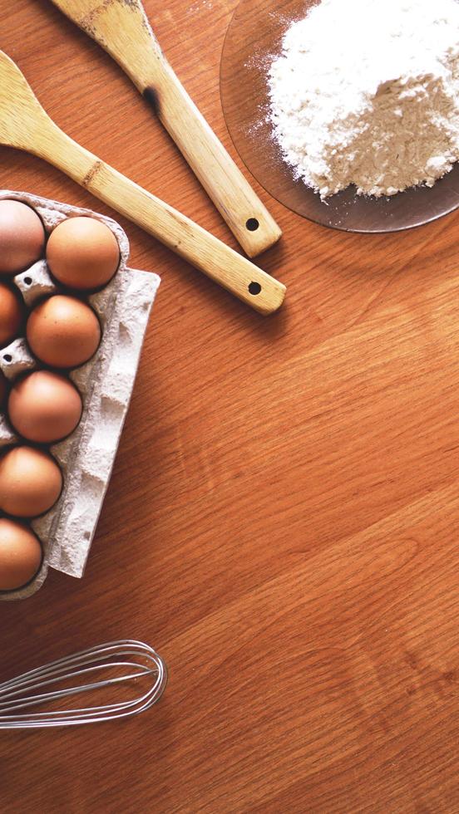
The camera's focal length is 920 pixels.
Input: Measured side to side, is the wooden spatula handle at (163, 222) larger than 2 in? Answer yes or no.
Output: no
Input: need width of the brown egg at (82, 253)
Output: around 1.7 in
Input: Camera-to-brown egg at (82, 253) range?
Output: around 20.9 in
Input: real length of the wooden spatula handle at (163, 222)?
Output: around 7.6 in
